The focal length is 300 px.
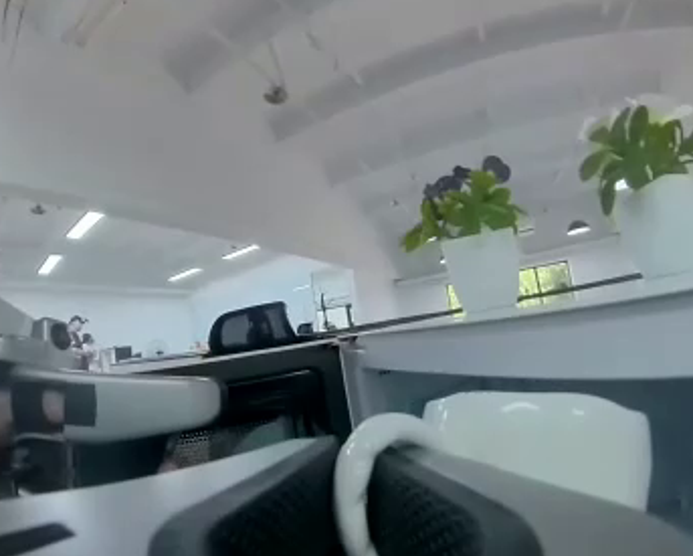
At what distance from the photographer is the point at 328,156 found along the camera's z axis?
4314 millimetres

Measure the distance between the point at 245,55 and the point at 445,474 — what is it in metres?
3.19

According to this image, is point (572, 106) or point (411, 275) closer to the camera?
point (572, 106)

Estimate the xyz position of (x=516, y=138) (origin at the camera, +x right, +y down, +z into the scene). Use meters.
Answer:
(2.497, -2.106, 3.965)

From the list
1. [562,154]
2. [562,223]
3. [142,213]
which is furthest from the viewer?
[562,223]

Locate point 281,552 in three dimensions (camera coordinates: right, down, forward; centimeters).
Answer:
(-1.9, 7.8, 6.7)

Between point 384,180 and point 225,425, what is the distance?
492.2 cm

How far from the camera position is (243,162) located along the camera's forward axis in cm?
335.9

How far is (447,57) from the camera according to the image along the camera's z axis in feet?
9.35

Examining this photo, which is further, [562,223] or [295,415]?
[562,223]

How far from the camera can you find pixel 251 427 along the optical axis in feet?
0.82

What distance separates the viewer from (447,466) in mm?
76

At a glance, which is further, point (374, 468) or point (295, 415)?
point (295, 415)

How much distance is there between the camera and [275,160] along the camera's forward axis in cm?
382.7

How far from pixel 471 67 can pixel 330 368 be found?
396.1 cm

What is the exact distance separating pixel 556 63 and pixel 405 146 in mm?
2256

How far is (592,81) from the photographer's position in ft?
9.37

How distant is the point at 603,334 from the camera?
0.312ft

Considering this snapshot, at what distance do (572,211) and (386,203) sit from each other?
11.728 feet

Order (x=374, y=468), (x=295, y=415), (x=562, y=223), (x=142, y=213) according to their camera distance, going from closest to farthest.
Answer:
(x=374, y=468) → (x=295, y=415) → (x=142, y=213) → (x=562, y=223)

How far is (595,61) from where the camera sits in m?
2.57

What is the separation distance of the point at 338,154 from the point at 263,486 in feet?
15.17

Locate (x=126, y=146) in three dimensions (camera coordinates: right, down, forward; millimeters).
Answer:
(-1852, -1120, 2167)
